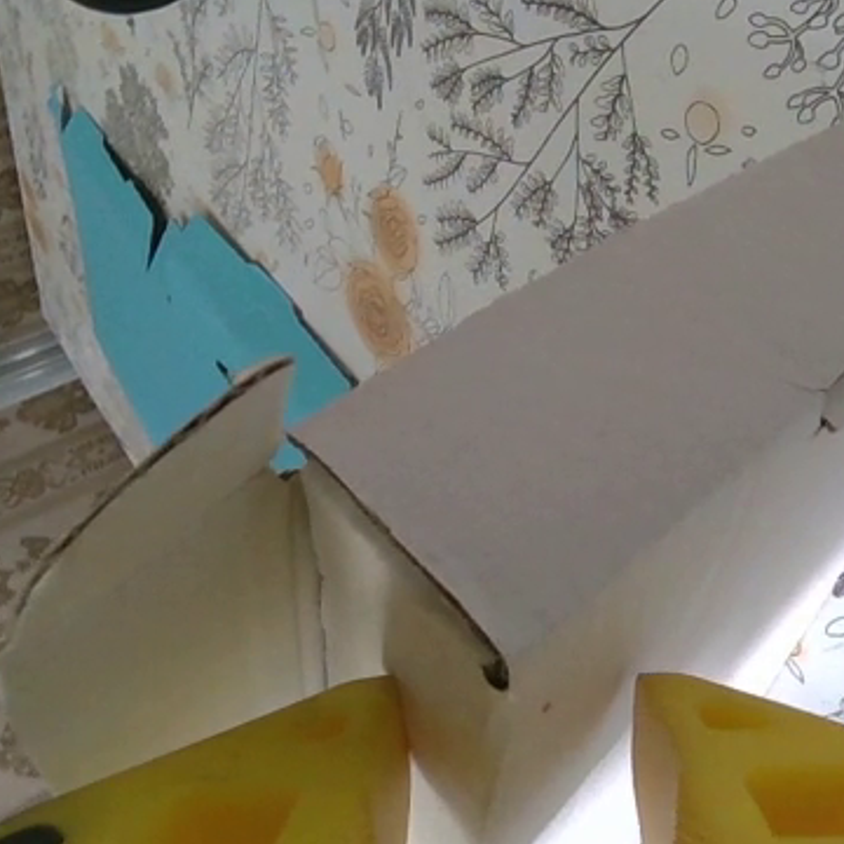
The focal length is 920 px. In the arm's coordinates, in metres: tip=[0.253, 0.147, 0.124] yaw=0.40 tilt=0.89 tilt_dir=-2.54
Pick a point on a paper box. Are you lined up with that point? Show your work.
Paper box: at (627, 474)
Going straight down, the gripper lands at: (546, 708)
Error right in the image ≈ 0.002 m
Error up in the image ≈ 0.028 m
Image right, in the arm's axes = (cos(yaw), sin(yaw)) = (cos(0.40), sin(0.40)) = (0.921, 0.389)
Image up, in the arm's axes = (-sin(yaw), cos(yaw)) = (-0.389, 0.921)
Move = error right × image right + error up × image up = 0.002 × (0.921, 0.389) + 0.028 × (-0.389, 0.921) = (-0.009, 0.027) m
New position = tip + move = (0.253, 0.147) + (-0.009, 0.027) = (0.244, 0.174) m
Length of the move = √((-0.009)² + 0.027²) = 0.028 m
Lined up (within 0.02 m)? 0.028 ≥ 0.02, so no
